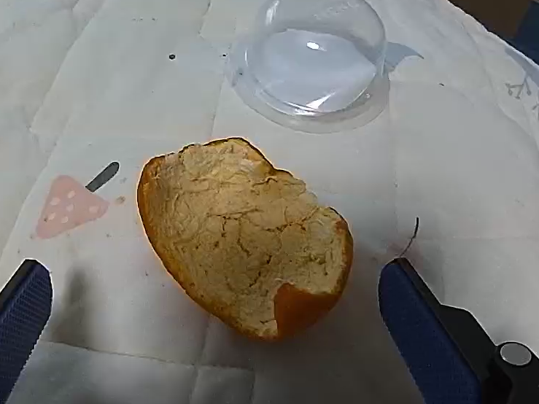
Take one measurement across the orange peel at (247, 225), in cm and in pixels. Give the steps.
Real size ~ 4.9 cm
Edges: (186, 294), (293, 174)
Size in pixels = sqrt((293 - 186)**2 + (294 - 174)**2) = 161 px
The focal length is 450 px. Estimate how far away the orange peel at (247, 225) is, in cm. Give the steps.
Depth = focal length * real size / size in pixels = 450 * 4.9 / 161 = 13.7 cm
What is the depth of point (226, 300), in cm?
11.8
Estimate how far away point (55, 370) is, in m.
0.116
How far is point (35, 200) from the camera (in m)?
0.152
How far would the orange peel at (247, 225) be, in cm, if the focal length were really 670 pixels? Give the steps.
Depth = focal length * real size / size in pixels = 670 * 4.9 / 161 = 20.4 cm
